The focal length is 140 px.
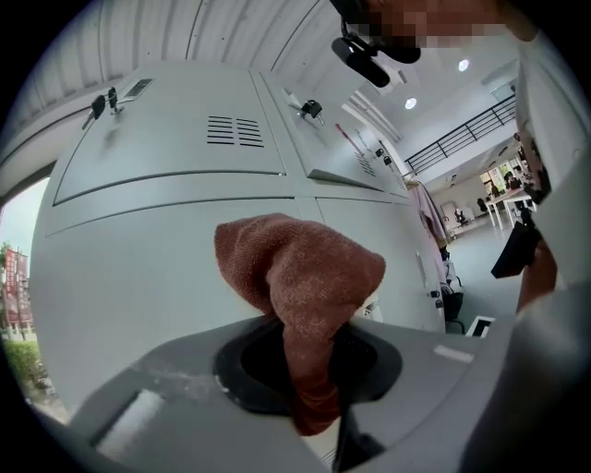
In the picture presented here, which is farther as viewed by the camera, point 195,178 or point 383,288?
point 383,288

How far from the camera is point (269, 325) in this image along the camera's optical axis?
70 millimetres

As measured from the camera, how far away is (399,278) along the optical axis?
8.52 inches

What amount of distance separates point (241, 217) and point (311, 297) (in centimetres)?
9.0

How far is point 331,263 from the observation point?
70mm

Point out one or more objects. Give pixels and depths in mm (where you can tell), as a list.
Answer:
- cloth [295,278]: 70 mm
- door [158,278]

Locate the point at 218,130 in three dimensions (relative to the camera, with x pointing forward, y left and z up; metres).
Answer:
(0.138, 0.104, 0.141)

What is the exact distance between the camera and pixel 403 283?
218mm

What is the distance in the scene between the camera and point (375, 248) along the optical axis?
0.205 meters

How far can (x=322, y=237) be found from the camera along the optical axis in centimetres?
7.6

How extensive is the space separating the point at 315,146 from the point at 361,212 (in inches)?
5.51

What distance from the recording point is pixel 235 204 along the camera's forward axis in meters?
0.117

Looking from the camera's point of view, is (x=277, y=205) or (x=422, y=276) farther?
(x=422, y=276)

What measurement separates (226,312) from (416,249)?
0.456m

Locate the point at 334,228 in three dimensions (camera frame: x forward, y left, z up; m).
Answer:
(0.171, -0.045, 0.013)

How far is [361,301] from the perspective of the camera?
6.6 cm

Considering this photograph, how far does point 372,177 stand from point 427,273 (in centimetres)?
32.2
